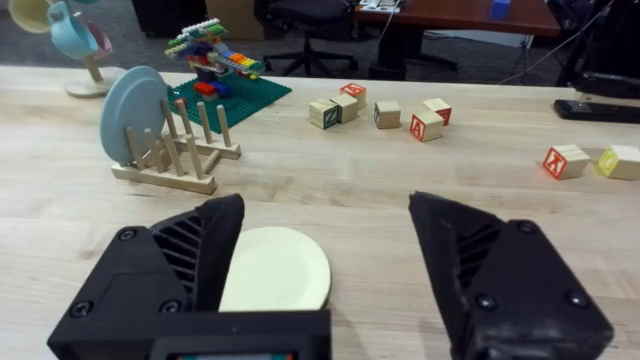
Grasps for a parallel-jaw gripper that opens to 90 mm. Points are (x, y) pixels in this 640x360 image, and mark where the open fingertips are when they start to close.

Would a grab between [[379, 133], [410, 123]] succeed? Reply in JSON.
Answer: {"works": false, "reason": "slips"}

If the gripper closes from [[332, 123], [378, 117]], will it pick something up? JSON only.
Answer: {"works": false, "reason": "finger_hits_object"}

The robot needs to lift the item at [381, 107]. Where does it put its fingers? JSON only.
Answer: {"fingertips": [[364, 126], [410, 120]]}

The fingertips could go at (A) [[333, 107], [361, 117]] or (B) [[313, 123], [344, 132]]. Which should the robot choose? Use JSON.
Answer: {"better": "A", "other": "finger_hits_object"}

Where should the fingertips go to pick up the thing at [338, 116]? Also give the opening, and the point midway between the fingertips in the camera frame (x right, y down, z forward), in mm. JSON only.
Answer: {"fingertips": [[301, 114], [335, 130]], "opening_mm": 64, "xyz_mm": [-9, -75, 520]}

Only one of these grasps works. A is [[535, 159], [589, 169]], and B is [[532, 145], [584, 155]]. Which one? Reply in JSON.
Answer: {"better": "A", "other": "misses"}

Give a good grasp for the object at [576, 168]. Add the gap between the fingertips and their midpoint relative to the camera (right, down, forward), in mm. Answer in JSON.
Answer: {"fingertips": [[535, 156], [592, 177]], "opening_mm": 64, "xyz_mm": [289, -10, 444]}

